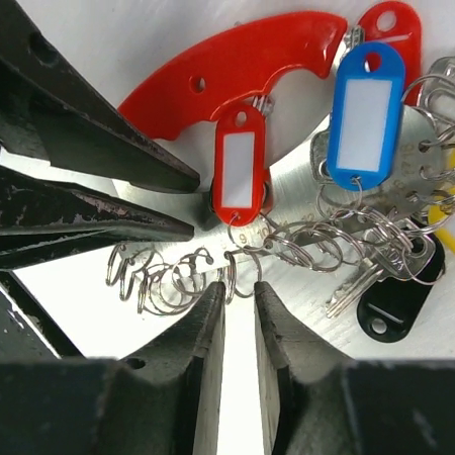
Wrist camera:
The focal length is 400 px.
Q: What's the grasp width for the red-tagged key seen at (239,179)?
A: 2.0 centimetres
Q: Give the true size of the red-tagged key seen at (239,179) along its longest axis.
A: 4.8 centimetres
